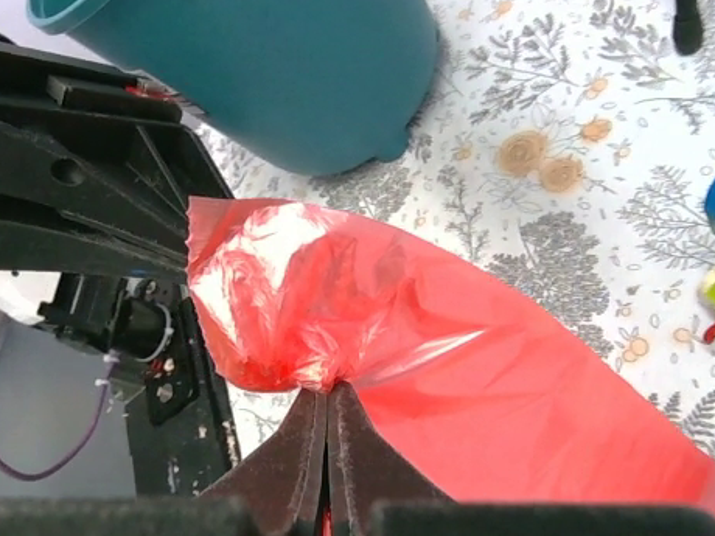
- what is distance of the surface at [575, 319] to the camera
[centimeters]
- 40 cm
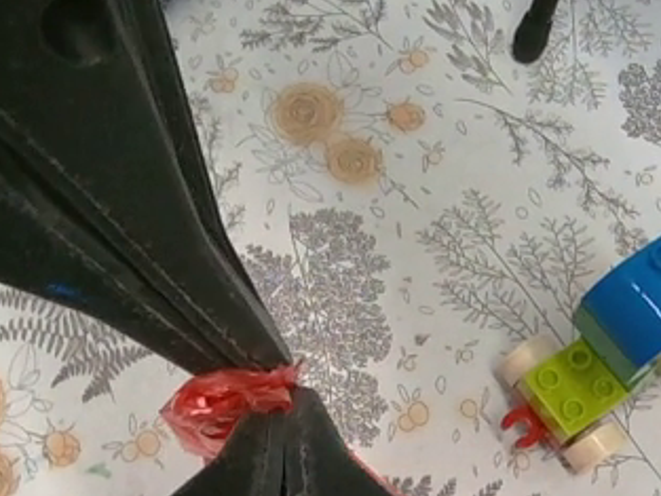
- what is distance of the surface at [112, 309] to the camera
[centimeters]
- 12 cm
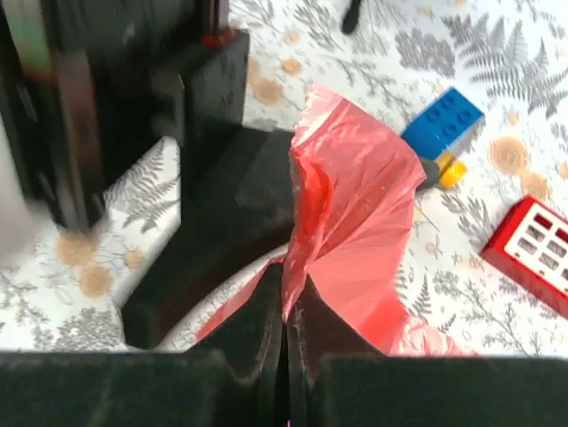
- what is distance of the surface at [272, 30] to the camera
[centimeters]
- 51 cm
